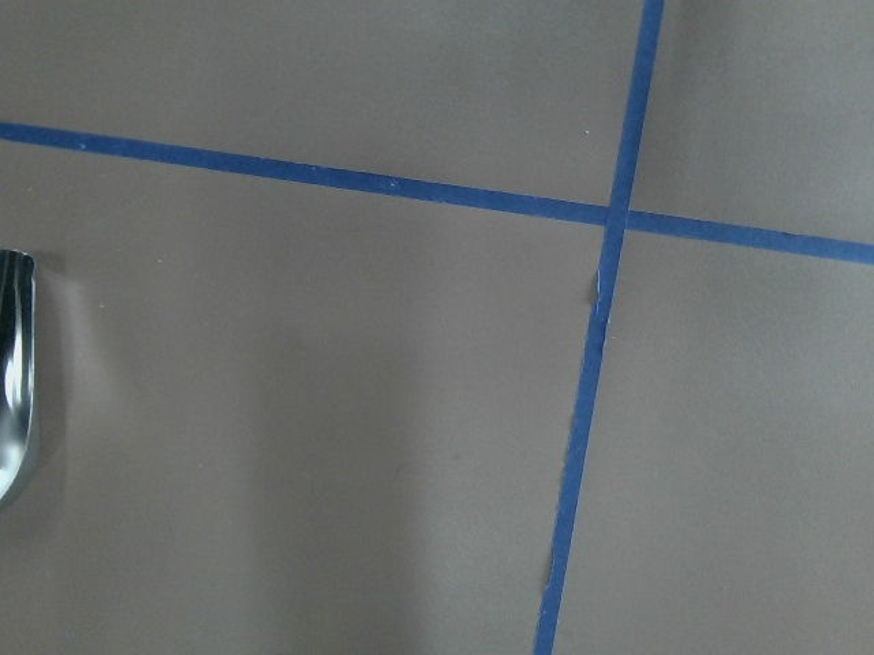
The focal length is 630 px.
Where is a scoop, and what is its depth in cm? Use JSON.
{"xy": [17, 265], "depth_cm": 33.9}
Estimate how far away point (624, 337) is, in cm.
33.1
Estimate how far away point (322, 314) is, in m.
0.34
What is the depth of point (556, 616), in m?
0.34
